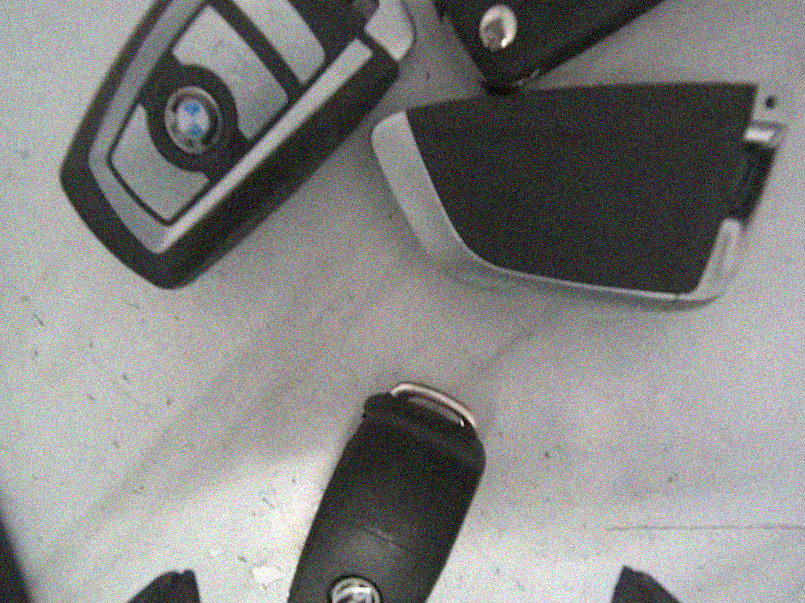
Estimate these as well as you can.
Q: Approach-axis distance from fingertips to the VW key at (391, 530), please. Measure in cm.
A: Roughly 1.2 cm.
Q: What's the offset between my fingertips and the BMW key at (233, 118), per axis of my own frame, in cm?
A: Left by 3.4 cm, then up by 8.6 cm, then forward by 3.2 cm.
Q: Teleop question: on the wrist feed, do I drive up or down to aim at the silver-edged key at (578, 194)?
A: Up.
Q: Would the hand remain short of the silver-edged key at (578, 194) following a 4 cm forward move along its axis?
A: No.
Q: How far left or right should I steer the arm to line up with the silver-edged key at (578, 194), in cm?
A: Right by 3.3 cm.
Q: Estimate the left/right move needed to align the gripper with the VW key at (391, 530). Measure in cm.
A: Left by 0.4 cm.
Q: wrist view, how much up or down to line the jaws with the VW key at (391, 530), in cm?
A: Up by 0.5 cm.
